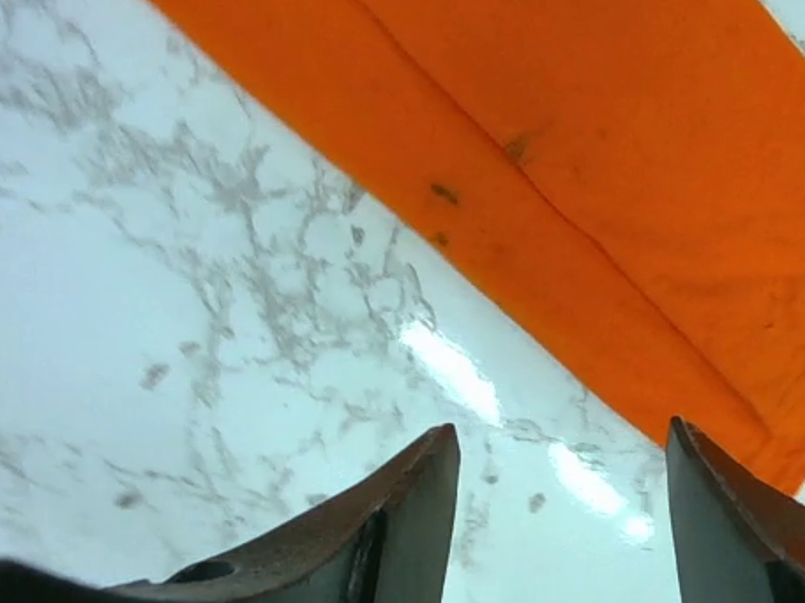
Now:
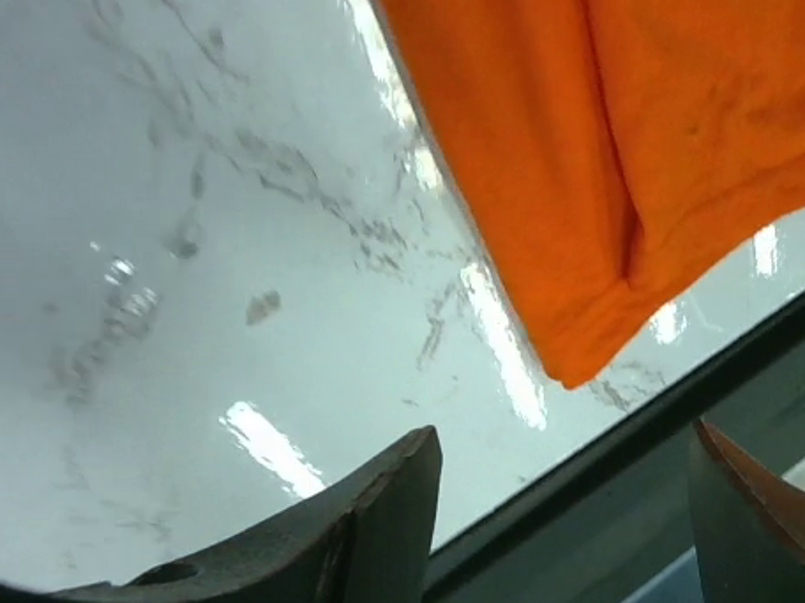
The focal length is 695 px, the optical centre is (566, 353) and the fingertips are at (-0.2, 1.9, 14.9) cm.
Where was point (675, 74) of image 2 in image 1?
[729, 302]
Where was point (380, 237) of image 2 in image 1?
[587, 450]
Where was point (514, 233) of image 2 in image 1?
[663, 426]
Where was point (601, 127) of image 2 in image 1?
[689, 349]
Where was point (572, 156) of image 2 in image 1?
[681, 371]
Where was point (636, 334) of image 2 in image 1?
out of view
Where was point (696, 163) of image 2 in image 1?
[785, 343]
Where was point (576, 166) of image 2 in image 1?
[687, 376]
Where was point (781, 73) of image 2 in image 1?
out of view
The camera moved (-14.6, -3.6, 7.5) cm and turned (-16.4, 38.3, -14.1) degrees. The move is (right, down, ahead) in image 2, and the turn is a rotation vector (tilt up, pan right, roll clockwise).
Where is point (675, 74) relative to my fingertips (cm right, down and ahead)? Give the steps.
Match in image 1: (729, 302)
Lens distortion: small
With the camera's turn undone = (729, 302) rotated by (16.4, -38.3, 14.1) degrees = (275, 59)
Disparity in x = 275 - 675 = -400 px
Pixels from centre = 275 - 566 = -291 px
Depth = (focal length · move right - pixels from centre · move ahead) / disparity = (695 · (-14.6) - (-291) · 7.5) / (-400) = (-10147 - (-2182.5)) / (-400) = -7964.5 / (-400) = 19.9 cm
Right of the camera = (x - centre x) · depth / focal length = (675 - 566) · 19.9 / 695 = 3.1 cm
Down from the camera = (y - centre y) · depth / focal length = (74 - 353) · 19.9 / 695 = -8.0 cm
Offset = (right, down, depth) - fingertips = (3.1, -8.0, 19.9) - (-0.2, 1.9, 14.9) = (3.3, -9.9, 5.0) cm
If I closed now, would that point be between the fingertips? no
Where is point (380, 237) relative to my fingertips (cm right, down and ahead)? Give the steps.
Match in image 1: (587, 450)
Lens distortion: small
With the camera's turn undone = (587, 450) rotated by (16.4, -38.3, 14.1) degrees = (47, 175)
Disparity in x = 47 - 380 = -333 px
Pixels from centre = 47 - 566 = -519 px
Depth = (focal length · move right - pixels from centre · move ahead) / disparity = (695 · (-14.6) - (-519) · 7.5) / (-333) = (-10147 - (-3892.5)) / (-333) = -6254.5 / (-333) = 18.8 cm
Right of the camera = (x - centre x) · depth / focal length = (380 - 566) · 18.8 / 695 = -5.0 cm
Down from the camera = (y - centre y) · depth / focal length = (237 - 353) · 18.8 / 695 = -3.1 cm
Offset = (right, down, depth) - fingertips = (-5.0, -3.1, 18.8) - (-0.2, 1.9, 14.9) = (-4.8, -5.0, 3.9) cm
If I closed now, would that point be between the fingertips? no
